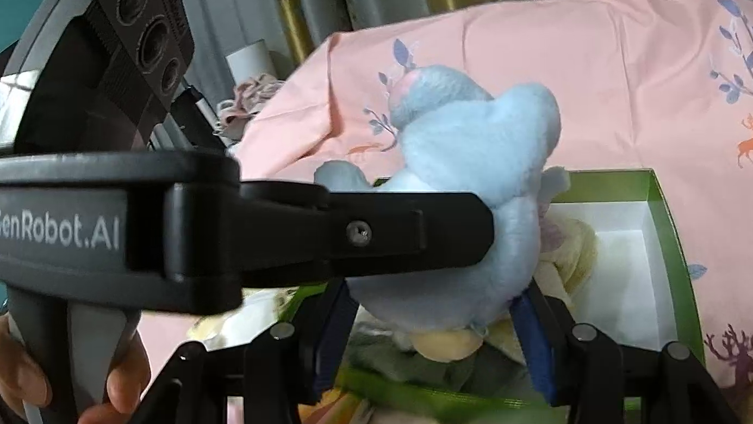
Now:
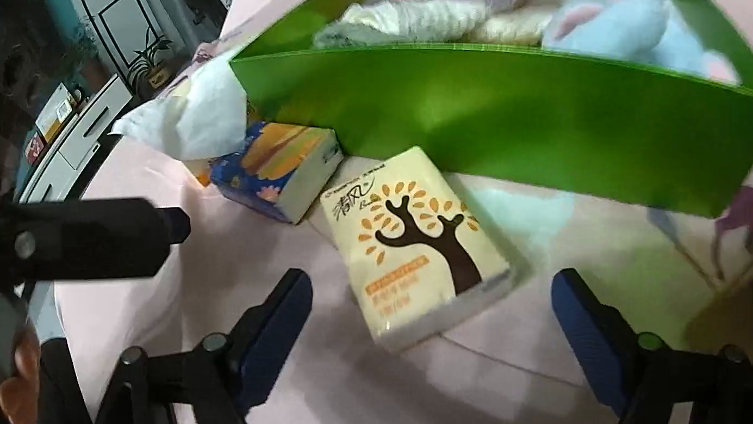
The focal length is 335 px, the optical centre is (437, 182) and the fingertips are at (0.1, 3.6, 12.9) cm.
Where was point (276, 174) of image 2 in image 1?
out of view
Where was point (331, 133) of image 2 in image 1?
[365, 400]
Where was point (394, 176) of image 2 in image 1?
out of view
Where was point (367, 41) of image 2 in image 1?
[393, 374]
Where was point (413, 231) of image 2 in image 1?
out of view
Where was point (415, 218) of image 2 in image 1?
out of view
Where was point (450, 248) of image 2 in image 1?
out of view
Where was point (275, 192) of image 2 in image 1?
out of view
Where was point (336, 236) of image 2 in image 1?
out of view
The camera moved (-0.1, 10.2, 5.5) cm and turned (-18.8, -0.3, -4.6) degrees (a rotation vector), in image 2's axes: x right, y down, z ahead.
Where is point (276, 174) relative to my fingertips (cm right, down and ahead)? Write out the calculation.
In image 1: out of view, so can't triangulate
Depth ≈ 15.3 cm
Right of the camera ≈ -8.0 cm
Down from the camera ≈ -0.4 cm
From the fingertips = (right, down, depth) - fingertips = (-8.0, -0.4, 15.3) - (0.1, 3.6, 12.9) = (-8.1, -4.0, 2.4) cm
Between the fingers? no
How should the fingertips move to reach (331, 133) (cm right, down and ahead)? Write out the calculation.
In image 1: (365, 400)
Lens distortion: too large to triangulate
Depth ≈ 17.1 cm
Right of the camera ≈ -5.6 cm
Down from the camera ≈ -2.6 cm
From the fingertips = (right, down, depth) - fingertips = (-5.6, -2.6, 17.1) - (0.1, 3.6, 12.9) = (-5.7, -6.2, 4.2) cm
Between the fingers? no
